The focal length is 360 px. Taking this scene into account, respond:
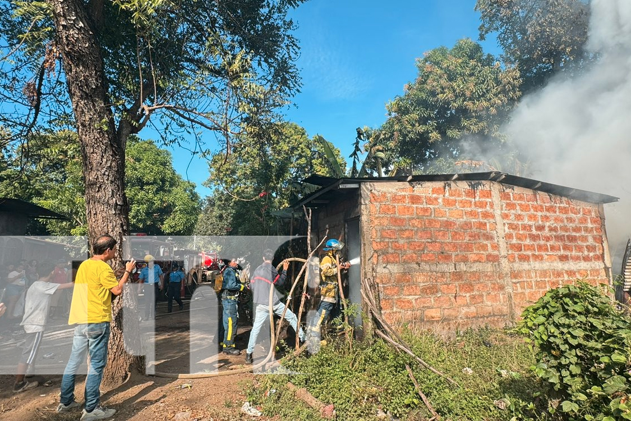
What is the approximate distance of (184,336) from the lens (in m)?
8.37

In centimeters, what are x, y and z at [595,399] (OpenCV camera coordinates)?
(191, 129, 245)

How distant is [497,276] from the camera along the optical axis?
696 centimetres

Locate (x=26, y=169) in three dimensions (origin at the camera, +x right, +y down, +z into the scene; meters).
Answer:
(-5.83, -0.83, 7.47)

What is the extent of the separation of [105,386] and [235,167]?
392 inches

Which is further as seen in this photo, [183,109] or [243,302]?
[243,302]

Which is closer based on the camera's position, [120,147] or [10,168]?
[120,147]

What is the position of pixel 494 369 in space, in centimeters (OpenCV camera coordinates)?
(246, 218, 497)

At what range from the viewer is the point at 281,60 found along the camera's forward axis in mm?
8804

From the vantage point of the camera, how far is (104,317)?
395cm

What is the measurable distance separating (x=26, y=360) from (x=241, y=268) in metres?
4.26

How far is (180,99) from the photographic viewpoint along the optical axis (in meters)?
6.76

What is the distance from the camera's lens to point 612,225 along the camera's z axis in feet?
39.3

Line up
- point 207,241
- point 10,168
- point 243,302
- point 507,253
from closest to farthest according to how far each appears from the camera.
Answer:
1. point 507,253
2. point 243,302
3. point 10,168
4. point 207,241

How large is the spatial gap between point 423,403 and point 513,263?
4183 mm

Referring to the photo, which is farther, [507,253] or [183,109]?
[507,253]

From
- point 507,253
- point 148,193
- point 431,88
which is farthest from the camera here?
point 148,193

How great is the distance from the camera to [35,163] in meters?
7.45

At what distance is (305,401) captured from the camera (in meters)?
4.44

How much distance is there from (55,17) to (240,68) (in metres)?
2.61

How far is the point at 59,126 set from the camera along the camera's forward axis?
25.0 feet

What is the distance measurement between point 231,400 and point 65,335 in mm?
6440

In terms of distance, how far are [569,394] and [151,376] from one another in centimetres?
503
